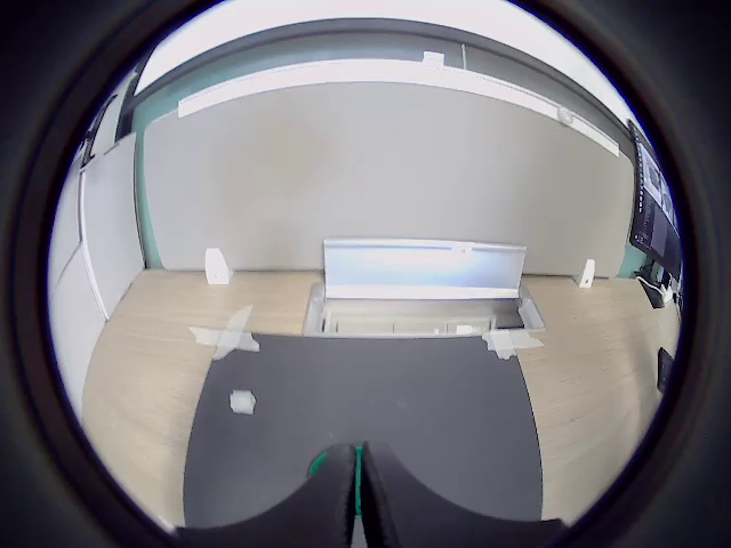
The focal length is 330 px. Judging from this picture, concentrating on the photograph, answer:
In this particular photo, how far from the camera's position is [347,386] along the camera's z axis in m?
0.343

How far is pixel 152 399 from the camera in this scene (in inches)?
11.23

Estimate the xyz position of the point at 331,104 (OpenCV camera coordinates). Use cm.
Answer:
(-4.7, -22.8, 34.6)

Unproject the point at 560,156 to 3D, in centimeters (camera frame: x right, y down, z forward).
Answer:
(30.0, -19.8, 36.4)

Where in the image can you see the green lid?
[321, 459]

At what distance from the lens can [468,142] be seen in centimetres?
37.2

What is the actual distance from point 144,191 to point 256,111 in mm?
322

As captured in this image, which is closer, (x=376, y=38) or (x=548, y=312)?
(x=376, y=38)

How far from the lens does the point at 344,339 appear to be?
1.320 ft

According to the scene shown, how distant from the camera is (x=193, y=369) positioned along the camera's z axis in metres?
0.344

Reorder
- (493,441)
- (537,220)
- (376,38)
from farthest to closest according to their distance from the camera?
(537,220) → (376,38) → (493,441)

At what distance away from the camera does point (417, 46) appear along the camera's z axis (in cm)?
30.9

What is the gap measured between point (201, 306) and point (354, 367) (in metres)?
0.270

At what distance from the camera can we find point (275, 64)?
32.8cm

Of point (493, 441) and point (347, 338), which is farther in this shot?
point (347, 338)

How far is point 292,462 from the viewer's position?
257 millimetres

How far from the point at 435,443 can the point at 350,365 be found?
0.465ft

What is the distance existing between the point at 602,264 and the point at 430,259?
410 millimetres

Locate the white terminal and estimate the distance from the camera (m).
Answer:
[242,401], 0.311 m
